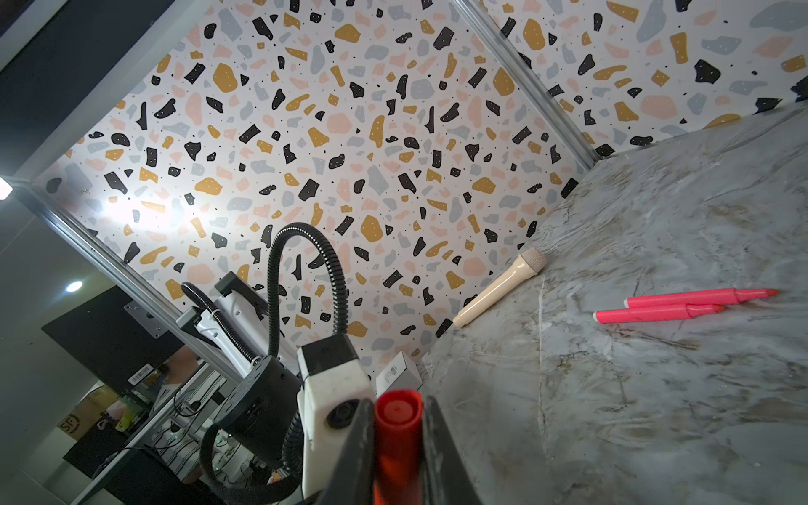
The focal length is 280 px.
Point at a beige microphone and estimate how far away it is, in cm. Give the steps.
Position in the image: (528, 264)
Edge pixels: (457, 327), (540, 253)
Size in the image = sqrt((540 - 457)**2 + (327 - 253)**2) = 111 px
Real size ~ 23.1 cm
Distance from the camera = focal length * real size / size in the image = 280 * 23.1 / 111 = 58.3 cm
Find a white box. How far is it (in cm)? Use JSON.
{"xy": [400, 376], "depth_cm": 60.9}
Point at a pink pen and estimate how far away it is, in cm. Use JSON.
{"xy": [663, 312], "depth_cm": 31.5}
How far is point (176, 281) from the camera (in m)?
0.699
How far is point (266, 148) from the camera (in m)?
0.711
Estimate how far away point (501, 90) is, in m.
0.742
